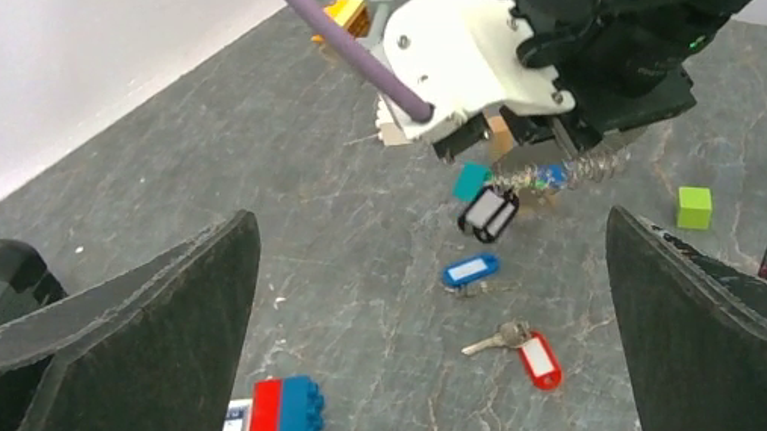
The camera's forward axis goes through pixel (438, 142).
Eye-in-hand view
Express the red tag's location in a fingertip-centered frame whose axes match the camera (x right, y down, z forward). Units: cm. [7.4, 13.4, 32.7]
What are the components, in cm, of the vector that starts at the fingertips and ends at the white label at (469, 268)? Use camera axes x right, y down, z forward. [2.8, 8.5, 39.2]
